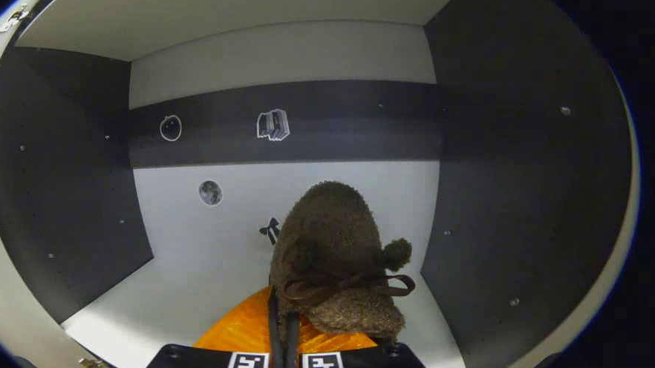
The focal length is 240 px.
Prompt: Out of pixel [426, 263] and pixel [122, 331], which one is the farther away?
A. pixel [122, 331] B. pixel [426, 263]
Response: B.

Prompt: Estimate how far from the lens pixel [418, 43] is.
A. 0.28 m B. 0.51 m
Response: A.

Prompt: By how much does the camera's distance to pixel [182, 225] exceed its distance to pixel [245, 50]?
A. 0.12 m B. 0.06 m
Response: B.

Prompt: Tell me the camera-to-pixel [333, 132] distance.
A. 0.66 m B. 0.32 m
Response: B.

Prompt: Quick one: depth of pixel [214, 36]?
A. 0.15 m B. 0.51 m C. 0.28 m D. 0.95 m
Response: C.

